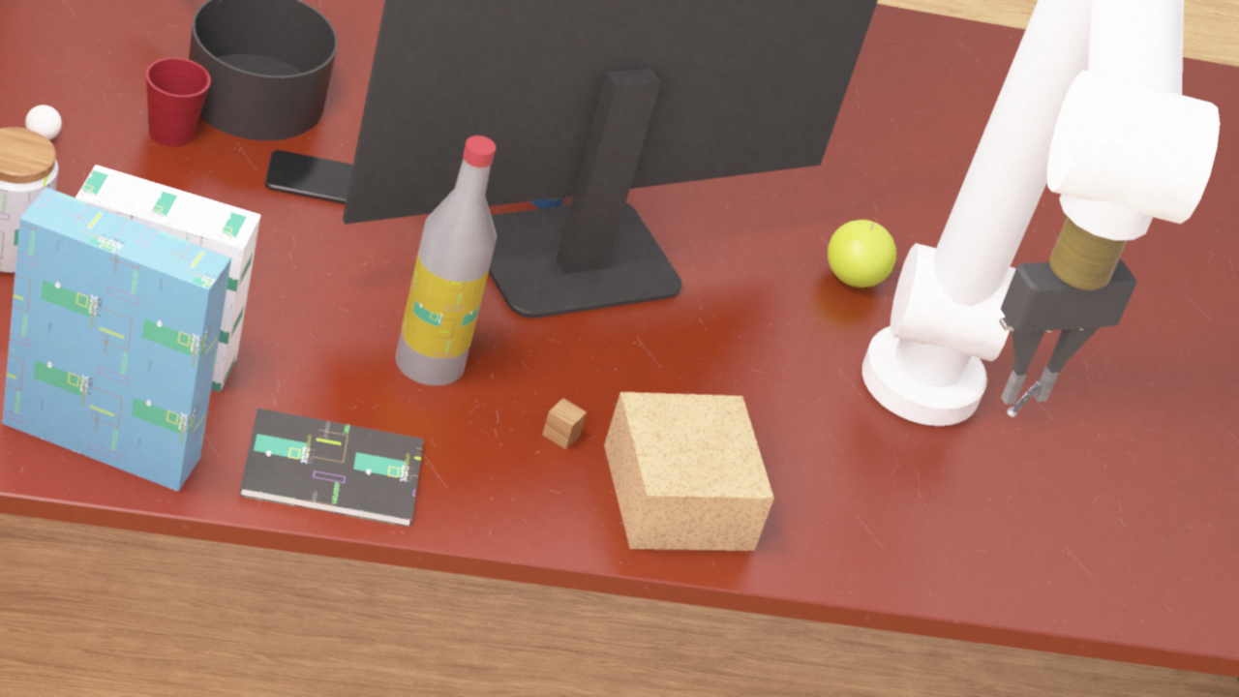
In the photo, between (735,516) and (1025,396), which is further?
(735,516)

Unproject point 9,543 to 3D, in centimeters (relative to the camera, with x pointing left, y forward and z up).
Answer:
(82.3, 344.1, -26.3)

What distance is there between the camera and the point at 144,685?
3315mm

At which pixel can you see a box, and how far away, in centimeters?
[113, 338], 244.1 centimeters

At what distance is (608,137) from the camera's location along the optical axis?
2783mm

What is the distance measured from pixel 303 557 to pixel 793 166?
0.98 m

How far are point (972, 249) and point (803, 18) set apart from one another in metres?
0.33

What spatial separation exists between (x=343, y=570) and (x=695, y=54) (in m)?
1.08

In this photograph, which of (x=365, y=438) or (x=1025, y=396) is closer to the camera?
(x=1025, y=396)

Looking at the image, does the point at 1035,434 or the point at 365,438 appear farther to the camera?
the point at 1035,434

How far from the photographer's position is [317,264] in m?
2.84

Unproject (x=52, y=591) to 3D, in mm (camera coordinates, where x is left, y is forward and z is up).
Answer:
(755, 3396, -324)

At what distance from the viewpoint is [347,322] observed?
2783 mm

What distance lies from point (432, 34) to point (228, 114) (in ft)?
1.45

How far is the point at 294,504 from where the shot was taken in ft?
8.42

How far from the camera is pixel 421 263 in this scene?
2652 mm

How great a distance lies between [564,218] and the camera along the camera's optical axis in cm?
298.4

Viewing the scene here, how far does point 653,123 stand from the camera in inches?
111.74

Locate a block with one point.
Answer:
(564, 423)
